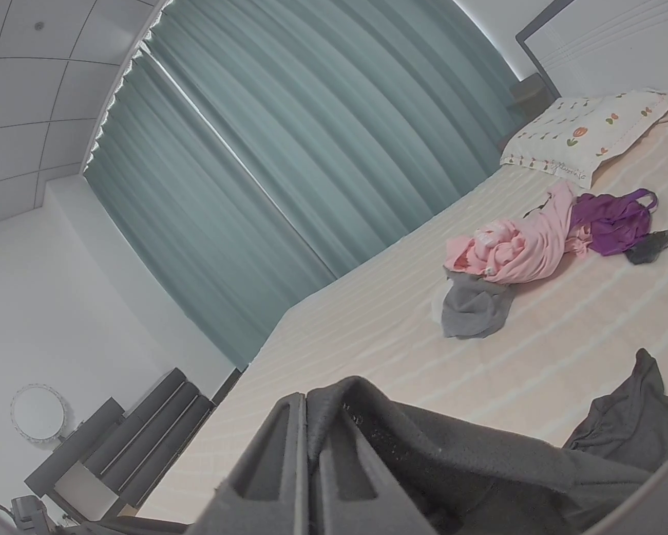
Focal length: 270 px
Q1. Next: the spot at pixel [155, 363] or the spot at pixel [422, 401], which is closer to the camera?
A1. spot at pixel [422, 401]

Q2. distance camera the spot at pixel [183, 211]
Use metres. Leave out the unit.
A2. 1.99

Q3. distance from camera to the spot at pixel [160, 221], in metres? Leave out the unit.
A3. 2.10

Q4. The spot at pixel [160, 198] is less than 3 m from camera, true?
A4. Yes.

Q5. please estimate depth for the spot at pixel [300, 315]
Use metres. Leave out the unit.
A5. 1.45

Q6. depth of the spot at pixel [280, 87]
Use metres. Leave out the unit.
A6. 1.46

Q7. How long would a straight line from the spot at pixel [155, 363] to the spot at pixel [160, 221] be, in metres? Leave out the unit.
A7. 1.42

